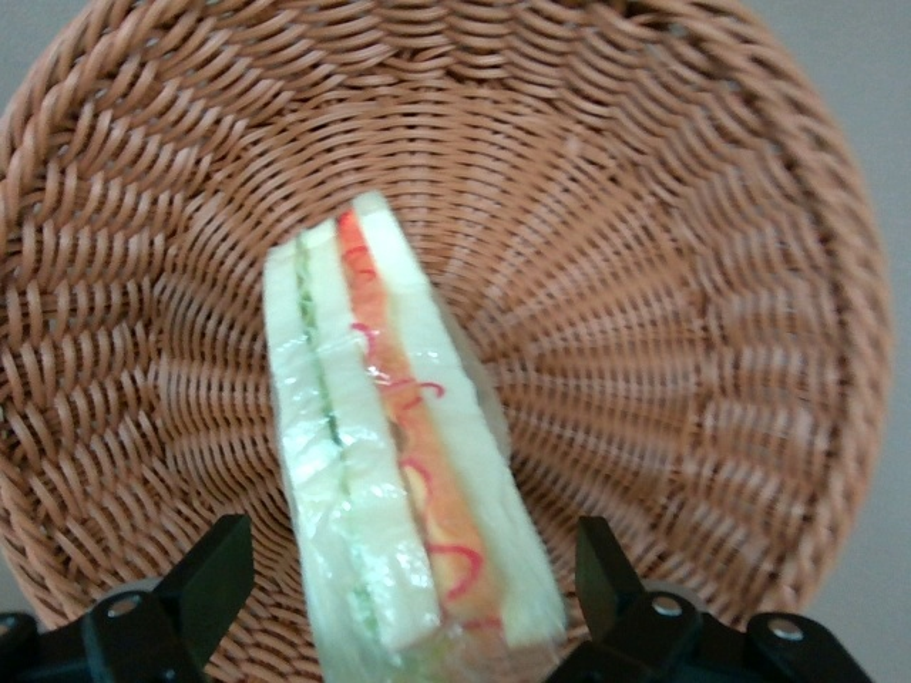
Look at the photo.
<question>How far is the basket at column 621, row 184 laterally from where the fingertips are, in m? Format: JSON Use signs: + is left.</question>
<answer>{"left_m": -0.073}</answer>
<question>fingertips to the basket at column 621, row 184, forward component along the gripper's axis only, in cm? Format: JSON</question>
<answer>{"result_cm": 5.9}</answer>
